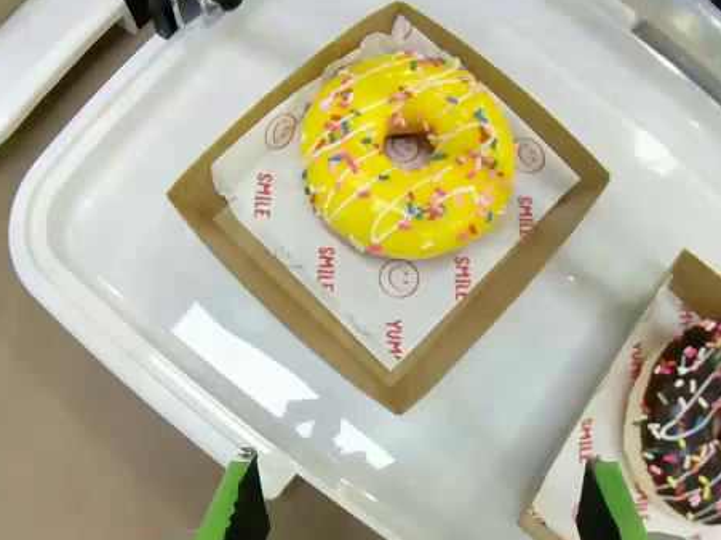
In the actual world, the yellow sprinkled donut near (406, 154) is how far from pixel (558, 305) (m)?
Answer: Roughly 0.097 m in a straight line.
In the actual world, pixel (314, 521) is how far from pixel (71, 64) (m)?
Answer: Roughly 0.247 m in a straight line.
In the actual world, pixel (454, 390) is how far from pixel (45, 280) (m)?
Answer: Roughly 0.182 m in a straight line.
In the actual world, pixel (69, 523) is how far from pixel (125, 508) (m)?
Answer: Roughly 0.031 m in a straight line.
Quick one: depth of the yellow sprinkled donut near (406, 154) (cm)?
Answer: It's about 25.1 cm away.
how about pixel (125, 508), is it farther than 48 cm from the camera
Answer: nope
